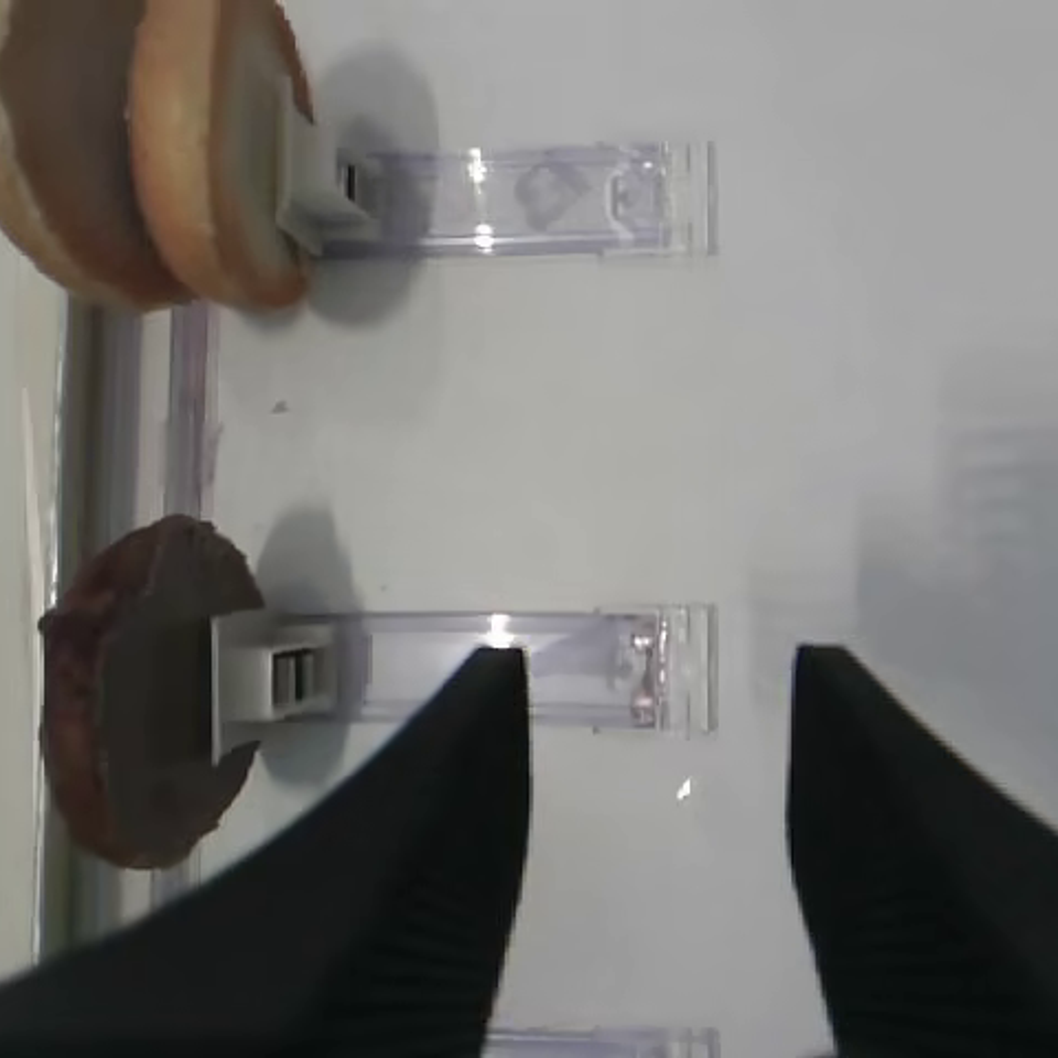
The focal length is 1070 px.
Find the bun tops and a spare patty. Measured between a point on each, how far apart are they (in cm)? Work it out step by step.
Bun tops: at (159, 144), depth: about 26.0 cm
Spare patty: at (137, 695), depth: about 26.9 cm
Offset across the image: about 13.4 cm
Depth offset = 26.9 - 26.0 = 0.9 cm
Total distance = sqrt(offset across the image^2 + depth offset^2) = sqrt(13.4^2 + 0.9^2) = 13.4 cm
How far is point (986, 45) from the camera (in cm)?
33.0
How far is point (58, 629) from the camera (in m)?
0.25
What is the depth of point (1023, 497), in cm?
32.3
